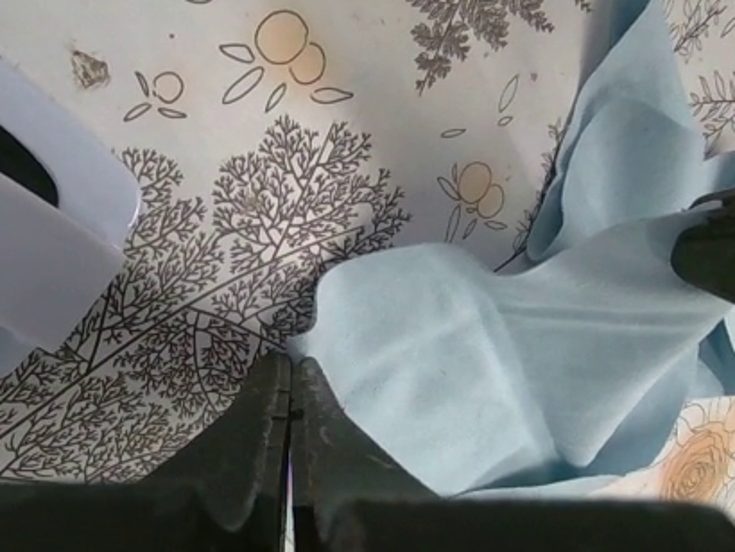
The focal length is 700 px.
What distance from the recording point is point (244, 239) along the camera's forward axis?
13.9cm

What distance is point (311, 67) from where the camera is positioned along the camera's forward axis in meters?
0.137

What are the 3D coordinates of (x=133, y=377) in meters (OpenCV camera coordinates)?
(-0.046, 0.020, 0.133)

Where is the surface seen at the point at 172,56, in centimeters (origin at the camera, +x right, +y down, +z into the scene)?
(-3.5, -3.9, 12.2)

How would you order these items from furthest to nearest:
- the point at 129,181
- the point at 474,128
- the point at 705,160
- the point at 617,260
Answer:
1. the point at 705,160
2. the point at 474,128
3. the point at 617,260
4. the point at 129,181

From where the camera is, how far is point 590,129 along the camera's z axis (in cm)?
18.3

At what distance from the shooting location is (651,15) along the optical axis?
17.3 centimetres

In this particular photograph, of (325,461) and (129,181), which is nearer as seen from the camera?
(325,461)

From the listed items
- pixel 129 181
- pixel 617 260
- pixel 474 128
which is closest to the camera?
pixel 129 181

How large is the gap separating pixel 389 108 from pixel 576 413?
8.9 cm

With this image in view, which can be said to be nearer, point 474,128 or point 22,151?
point 22,151

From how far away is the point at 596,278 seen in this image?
0.456ft

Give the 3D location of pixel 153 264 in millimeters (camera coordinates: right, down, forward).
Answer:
(-41, -2, 130)

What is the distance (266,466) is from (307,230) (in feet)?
0.227

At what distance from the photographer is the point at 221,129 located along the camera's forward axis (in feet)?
0.428

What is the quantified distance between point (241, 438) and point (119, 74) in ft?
0.218

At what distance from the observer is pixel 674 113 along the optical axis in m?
0.190

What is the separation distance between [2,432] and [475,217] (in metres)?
0.114

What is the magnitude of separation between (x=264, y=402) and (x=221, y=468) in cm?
2.8

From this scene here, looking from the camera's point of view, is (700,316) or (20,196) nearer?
(20,196)

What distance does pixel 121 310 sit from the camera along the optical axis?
128mm

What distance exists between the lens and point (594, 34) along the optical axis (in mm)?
178

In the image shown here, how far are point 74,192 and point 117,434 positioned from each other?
2.03 inches
